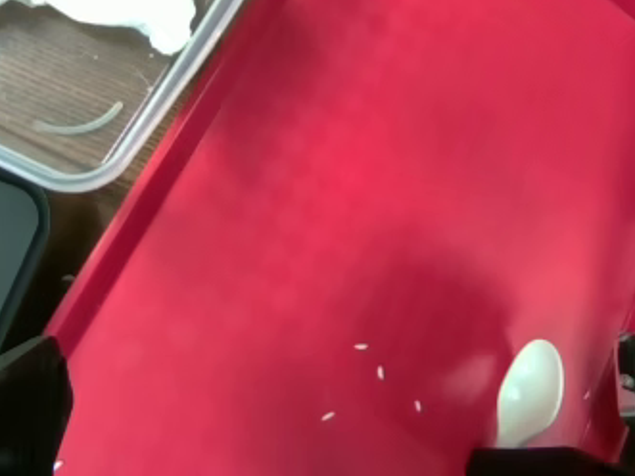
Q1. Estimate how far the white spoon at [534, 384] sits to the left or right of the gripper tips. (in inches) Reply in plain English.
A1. Seen from the wrist camera, the white spoon at [534, 384] is offset from the fingertips by 3.5in to the right.

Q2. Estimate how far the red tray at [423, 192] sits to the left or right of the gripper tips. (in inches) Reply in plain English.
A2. Seen from the wrist camera, the red tray at [423, 192] is offset from the fingertips by 1.0in to the right.

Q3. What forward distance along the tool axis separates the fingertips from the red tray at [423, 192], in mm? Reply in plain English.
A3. The axial distance from the jaws to the red tray at [423, 192] is 223mm.

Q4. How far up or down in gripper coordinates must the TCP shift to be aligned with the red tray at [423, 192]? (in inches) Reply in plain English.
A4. For the arm to point straight at the red tray at [423, 192], its up/down shift in the gripper frame is 3.9in down.

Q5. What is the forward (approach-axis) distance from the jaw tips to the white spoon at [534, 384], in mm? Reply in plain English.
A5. The remaining forward travel before the fingers are even with the white spoon at [534, 384] is 183mm.

